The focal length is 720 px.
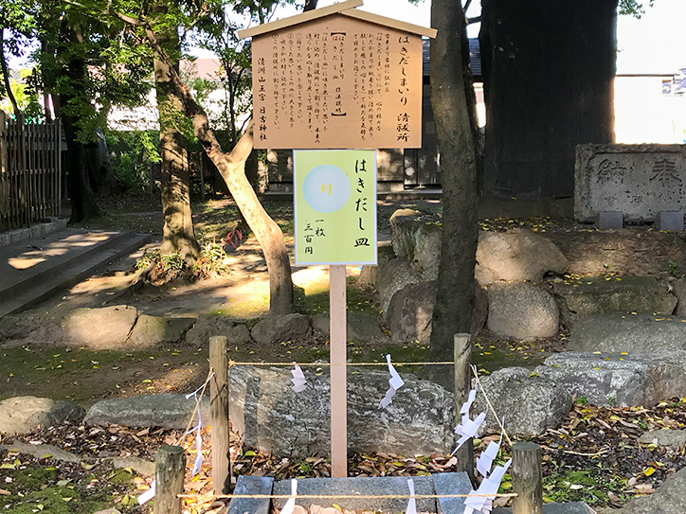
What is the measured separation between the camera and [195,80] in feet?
62.7

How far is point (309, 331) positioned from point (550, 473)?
436 centimetres

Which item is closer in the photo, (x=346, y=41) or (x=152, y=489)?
(x=152, y=489)

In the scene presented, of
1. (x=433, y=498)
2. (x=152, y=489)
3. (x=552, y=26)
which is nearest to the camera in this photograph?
(x=152, y=489)

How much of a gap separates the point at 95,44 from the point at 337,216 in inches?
263

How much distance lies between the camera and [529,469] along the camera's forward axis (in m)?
2.75

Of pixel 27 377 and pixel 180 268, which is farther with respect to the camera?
pixel 180 268

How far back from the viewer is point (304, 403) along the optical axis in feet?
15.9

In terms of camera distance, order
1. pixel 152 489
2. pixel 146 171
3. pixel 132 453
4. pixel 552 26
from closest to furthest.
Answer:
pixel 152 489
pixel 132 453
pixel 552 26
pixel 146 171

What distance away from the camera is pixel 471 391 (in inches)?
159

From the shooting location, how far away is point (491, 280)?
8931 mm

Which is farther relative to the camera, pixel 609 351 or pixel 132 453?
pixel 609 351

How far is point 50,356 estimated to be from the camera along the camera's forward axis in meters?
8.00

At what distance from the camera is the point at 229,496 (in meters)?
3.12

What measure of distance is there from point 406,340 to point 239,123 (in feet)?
60.2

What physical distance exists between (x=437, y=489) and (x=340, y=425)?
69 centimetres

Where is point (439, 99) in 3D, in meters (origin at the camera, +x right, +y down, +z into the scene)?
(0.77, -1.25, 5.79)

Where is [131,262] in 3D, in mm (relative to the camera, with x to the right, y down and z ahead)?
(-3929, 106, 13435)

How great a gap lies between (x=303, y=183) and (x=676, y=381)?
3574 mm

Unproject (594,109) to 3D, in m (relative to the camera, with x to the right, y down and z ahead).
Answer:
(3.88, -2.28, 11.21)

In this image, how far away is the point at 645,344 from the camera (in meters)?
7.20

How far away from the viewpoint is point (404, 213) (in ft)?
37.4

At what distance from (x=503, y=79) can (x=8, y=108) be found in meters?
24.2
